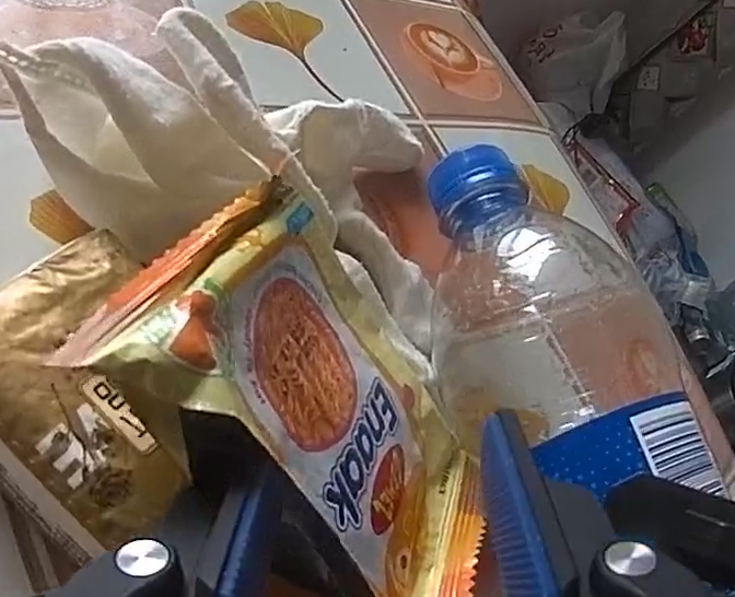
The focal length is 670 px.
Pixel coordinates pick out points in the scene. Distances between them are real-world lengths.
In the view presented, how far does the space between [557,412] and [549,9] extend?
1.39m

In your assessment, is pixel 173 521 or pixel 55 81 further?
pixel 55 81

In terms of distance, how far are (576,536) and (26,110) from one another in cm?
14.0

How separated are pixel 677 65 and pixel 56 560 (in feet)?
5.16

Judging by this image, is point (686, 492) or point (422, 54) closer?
point (686, 492)

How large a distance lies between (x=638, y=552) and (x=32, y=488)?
0.11 m

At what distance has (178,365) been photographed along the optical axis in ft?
0.28

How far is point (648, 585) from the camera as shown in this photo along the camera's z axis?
7.2 centimetres

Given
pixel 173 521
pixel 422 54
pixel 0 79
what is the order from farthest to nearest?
pixel 422 54 > pixel 0 79 > pixel 173 521

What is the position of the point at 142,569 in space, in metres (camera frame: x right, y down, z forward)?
(-0.028, 0.034, 0.077)

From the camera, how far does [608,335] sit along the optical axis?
6.50 inches

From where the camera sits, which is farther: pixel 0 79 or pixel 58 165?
pixel 0 79

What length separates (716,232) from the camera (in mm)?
1522

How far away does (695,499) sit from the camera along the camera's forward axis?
0.13 m

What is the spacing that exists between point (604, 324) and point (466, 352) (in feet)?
0.12

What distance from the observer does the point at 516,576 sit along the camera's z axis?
8.7 cm

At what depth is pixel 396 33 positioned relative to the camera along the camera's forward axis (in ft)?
1.10

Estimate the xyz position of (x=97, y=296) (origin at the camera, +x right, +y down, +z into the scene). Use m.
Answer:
(-0.056, 0.000, 0.134)

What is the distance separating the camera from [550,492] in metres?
0.10

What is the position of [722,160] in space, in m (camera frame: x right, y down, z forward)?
(0.870, -0.331, 1.474)

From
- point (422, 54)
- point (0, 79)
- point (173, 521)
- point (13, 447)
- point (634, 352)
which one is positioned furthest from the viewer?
point (422, 54)

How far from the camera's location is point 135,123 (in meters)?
0.16

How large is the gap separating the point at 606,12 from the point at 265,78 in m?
1.45
